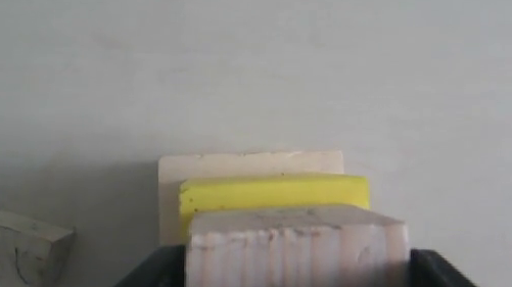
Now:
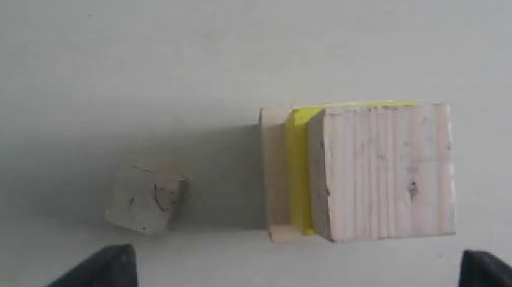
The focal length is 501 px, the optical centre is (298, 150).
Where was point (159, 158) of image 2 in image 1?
[37, 201]
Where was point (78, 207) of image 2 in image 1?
out of view
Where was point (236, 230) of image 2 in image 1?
out of view
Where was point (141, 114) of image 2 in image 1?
[12, 142]
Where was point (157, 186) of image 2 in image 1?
[19, 250]
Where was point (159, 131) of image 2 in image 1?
[37, 164]
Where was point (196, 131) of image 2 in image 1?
[88, 165]
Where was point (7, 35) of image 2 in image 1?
out of view
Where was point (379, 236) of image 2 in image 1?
out of view
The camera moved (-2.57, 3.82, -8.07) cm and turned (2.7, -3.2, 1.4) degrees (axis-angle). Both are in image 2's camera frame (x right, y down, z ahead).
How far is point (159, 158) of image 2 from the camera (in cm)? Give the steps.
Match in image 1: (37, 201)
Lens distortion: small
Without the rotation = (37, 201) rotated by (-2.7, 3.2, -1.4) degrees = (72, 229)
Parallax in x = 72 - 159 = -87 px
Pixels from centre = 72 - 298 = -226 px
Depth = (focal length * move right - pixels from centre * move ahead) / parallax = (501 * (-2.57) - (-226) * (-8.07)) / (-87) = (-1287.57 - 1823.82) / (-87) = -3111.39 / (-87) = 35.8 cm
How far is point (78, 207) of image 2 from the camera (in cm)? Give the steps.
Match in image 1: out of view, so can't triangulate
Estimated depth ≈ 35.4 cm
